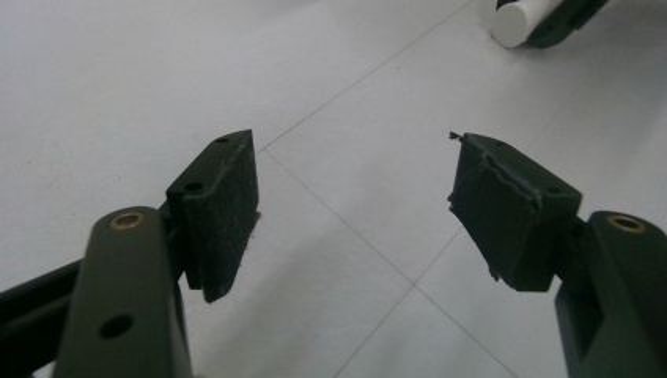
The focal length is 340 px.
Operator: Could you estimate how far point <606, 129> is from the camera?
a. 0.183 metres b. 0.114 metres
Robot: a
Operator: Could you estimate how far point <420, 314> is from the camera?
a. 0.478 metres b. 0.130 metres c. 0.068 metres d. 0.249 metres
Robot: b
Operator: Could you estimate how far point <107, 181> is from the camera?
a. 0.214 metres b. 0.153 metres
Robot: b
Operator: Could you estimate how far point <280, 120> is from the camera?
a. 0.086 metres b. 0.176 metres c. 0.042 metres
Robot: b
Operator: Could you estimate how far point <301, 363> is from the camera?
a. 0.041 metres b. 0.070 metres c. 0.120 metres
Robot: c
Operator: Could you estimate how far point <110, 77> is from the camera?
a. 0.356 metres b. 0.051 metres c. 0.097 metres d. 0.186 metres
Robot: d
